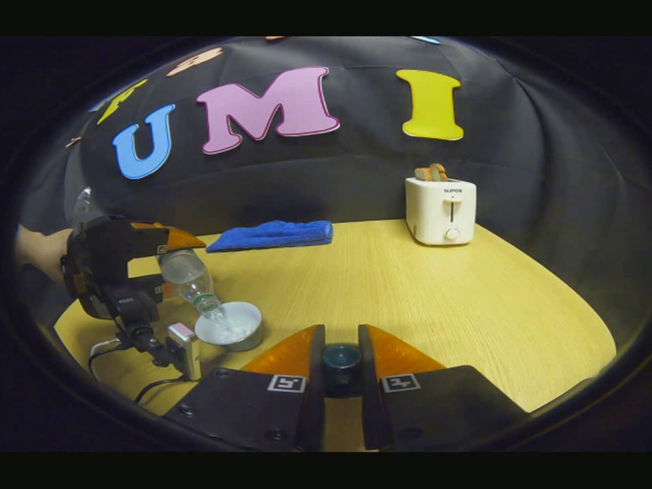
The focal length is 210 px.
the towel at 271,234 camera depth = 20.3 inches
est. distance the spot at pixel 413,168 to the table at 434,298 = 15.5 inches
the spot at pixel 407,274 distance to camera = 11.9 inches
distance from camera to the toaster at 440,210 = 13.6 inches
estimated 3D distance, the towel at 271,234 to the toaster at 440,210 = 15.7 inches
